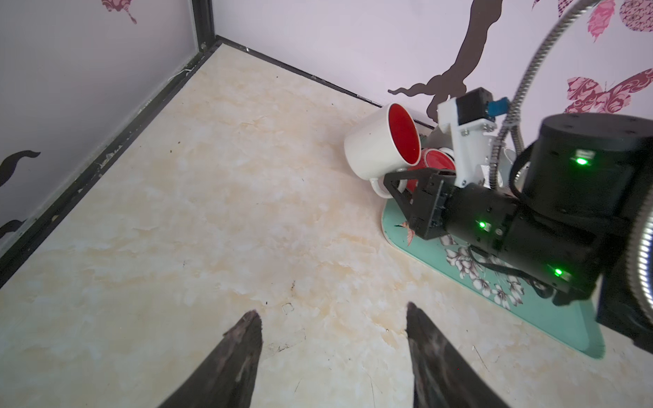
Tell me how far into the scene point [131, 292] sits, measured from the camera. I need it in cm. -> approx. 27.8 cm
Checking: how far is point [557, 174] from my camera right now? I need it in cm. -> approx. 16.0 cm
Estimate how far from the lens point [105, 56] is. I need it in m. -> approx. 0.343 m
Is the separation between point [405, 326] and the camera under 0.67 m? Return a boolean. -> true
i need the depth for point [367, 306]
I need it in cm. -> approx. 34.3 cm
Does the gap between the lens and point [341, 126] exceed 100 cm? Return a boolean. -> false
